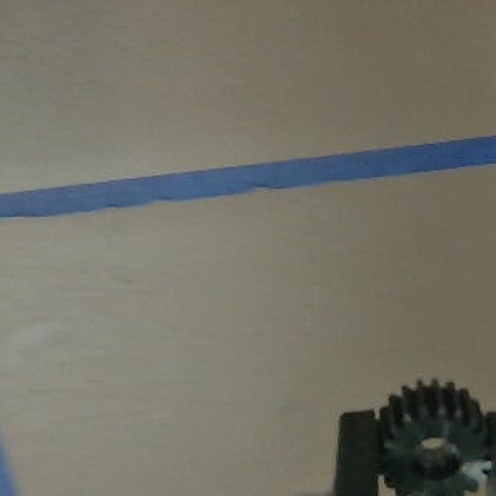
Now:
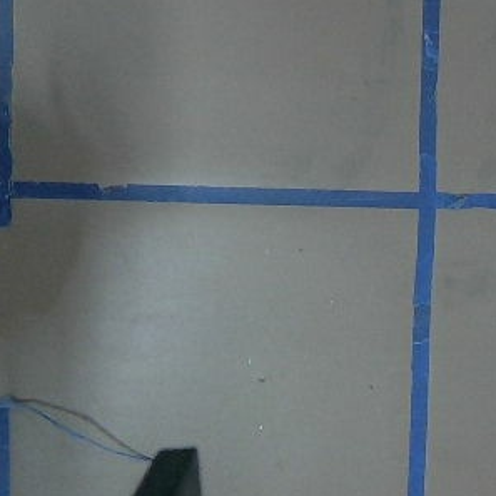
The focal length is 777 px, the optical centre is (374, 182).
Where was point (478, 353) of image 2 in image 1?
[69, 429]
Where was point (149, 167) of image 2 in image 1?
out of view
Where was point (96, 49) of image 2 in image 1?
out of view
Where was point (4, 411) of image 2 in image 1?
out of view
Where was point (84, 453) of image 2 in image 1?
out of view
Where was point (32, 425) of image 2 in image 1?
out of view
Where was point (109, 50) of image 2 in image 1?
out of view
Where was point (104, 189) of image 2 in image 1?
out of view
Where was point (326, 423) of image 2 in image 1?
out of view
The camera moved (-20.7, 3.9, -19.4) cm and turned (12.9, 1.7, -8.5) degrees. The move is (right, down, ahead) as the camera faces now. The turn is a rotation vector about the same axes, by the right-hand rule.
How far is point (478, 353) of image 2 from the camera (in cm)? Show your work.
Match in image 1: (69, 429)
Lens distortion: small
Corrected for the turn = (69, 429) rotated by (-12.9, -1.7, 8.5) degrees = (-41, 587)
Shift in x = -41 - 478 = -519 px
Pixels from centre = -41 - 374 = -415 px
Depth = (focal length * move right - pixels from centre * move ahead) / shift = (777 * (-20.7) - (-415) * (-19.4)) / (-519) = (-16083.9 - 8051) / (-519) = -24134.9 / (-519) = 46.5 cm
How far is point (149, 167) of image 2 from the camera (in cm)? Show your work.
Match in image 1: out of view, so can't triangulate
Depth by eye ~ 45.2 cm
